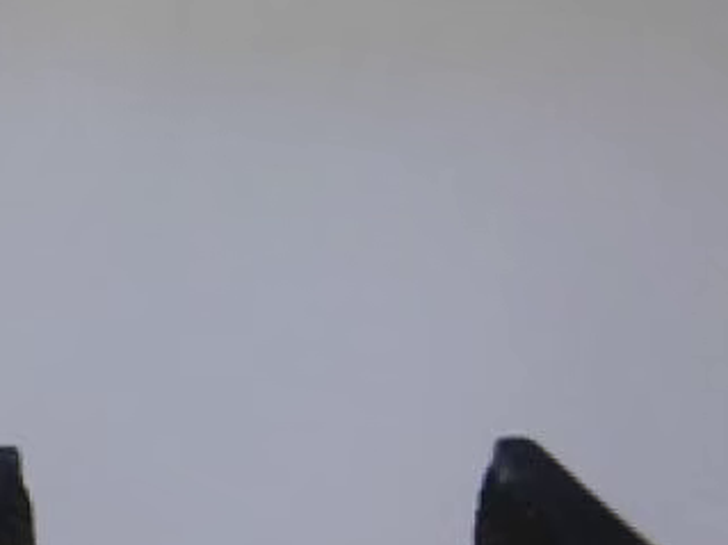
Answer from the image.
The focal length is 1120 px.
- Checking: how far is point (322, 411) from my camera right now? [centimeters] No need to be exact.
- 38 centimeters.
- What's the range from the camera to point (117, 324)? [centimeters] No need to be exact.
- 39 centimeters.
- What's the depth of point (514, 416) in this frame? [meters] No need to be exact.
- 0.38 meters.
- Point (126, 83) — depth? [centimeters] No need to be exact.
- 46 centimeters.
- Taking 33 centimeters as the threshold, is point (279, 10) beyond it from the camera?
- Yep.
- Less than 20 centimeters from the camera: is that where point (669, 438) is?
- Nope.
